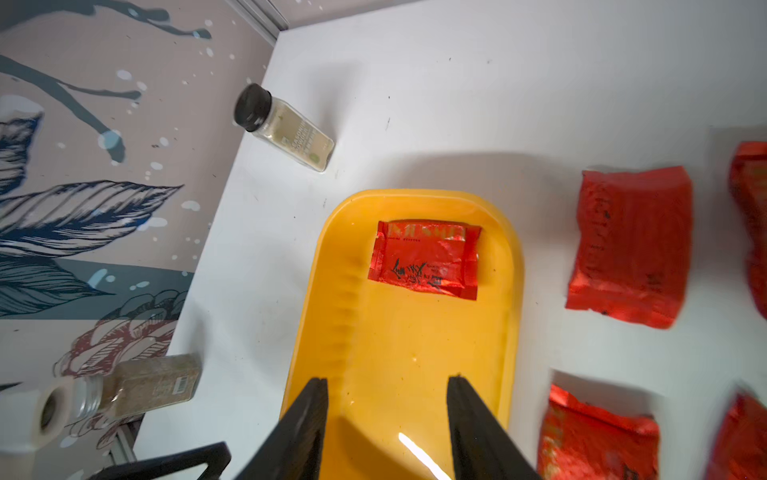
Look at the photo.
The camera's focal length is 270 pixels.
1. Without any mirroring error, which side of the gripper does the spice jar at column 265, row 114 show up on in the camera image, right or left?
left
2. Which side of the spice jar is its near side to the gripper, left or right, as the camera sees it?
right
